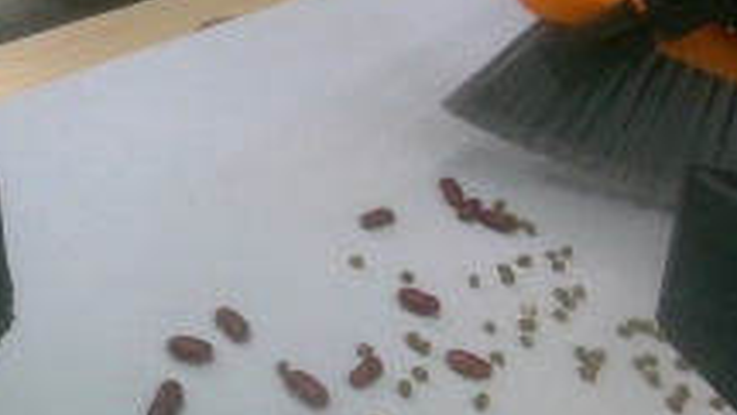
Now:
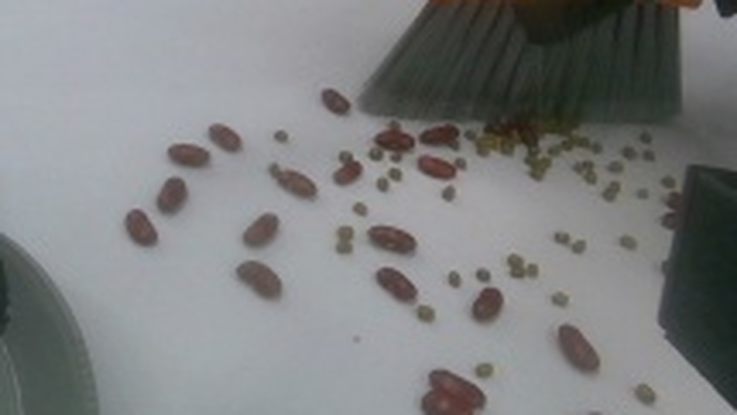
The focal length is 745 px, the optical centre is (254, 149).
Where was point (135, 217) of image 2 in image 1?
out of view
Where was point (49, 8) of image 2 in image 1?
[67, 152]
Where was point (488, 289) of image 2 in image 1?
out of view
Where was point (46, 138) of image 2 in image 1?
[41, 323]
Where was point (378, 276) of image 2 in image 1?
out of view
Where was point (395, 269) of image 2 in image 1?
out of view
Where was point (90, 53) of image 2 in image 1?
[102, 209]
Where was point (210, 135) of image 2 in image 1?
[218, 318]
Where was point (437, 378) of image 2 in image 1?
out of view
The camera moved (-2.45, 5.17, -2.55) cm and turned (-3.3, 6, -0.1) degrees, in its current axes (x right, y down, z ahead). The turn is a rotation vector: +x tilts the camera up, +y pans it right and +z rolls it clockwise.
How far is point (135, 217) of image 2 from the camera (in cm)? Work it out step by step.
In image 1: out of view, so can't triangulate
Estimated depth ~ 25.3 cm
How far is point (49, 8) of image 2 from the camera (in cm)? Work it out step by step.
In image 1: (67, 152)
Lens distortion: small
Corrected for the turn = (67, 152) rotated by (3.3, -6, 0.1) degrees = (-19, 108)
Disparity in y = 108 - 8 = 100 px
Pixels from centre = 108 - 149 = -41 px
Depth = (focal length * move down - pixels from centre * move ahead) / disparity = (745 * 5.17 - (-41) * (-2.55)) / 100 = (3851.65 - 104.55) / 100 = 3747.1 / 100 = 37.5 cm
